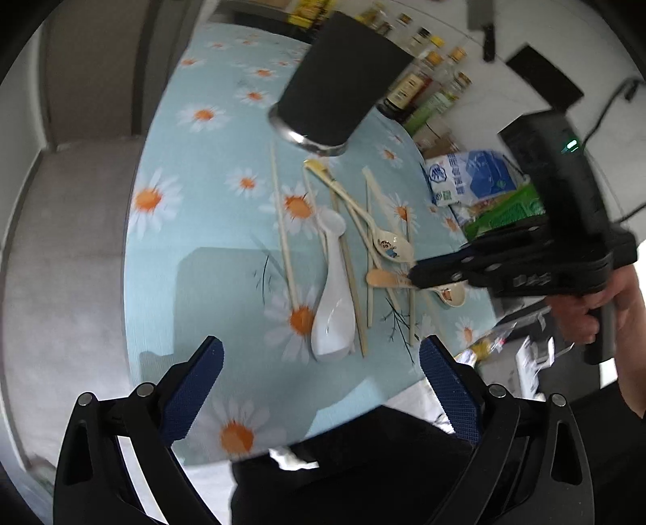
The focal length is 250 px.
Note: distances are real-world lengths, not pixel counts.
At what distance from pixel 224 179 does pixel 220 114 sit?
11.0 centimetres

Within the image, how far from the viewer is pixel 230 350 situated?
0.148 m

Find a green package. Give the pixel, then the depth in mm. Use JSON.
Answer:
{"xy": [505, 210], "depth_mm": 342}

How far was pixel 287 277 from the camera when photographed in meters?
0.192

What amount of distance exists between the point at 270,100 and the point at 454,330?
0.394 m

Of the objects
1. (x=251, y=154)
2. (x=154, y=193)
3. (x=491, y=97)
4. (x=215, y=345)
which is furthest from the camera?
(x=491, y=97)

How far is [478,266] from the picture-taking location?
13.9cm

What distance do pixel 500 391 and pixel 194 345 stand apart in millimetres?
162

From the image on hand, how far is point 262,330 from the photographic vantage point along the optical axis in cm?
16.5

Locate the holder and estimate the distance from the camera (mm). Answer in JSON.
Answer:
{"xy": [339, 81], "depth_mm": 202}

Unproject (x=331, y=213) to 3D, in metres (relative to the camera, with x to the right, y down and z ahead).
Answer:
(0.007, -0.055, 0.242)

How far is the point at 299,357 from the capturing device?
6.70 inches

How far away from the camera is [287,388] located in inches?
6.14

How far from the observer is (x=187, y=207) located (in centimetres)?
17.2

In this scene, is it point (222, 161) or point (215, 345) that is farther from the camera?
point (222, 161)

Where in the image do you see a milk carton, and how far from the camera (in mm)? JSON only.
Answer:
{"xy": [468, 178], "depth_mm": 379}

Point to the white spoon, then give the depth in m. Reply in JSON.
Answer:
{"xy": [333, 311], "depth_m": 0.187}

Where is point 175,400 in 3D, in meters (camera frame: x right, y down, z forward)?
(-0.050, 0.044, 0.064)

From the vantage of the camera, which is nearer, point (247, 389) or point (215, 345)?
point (215, 345)

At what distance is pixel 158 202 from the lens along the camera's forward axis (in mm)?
160

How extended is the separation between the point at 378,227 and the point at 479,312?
216mm
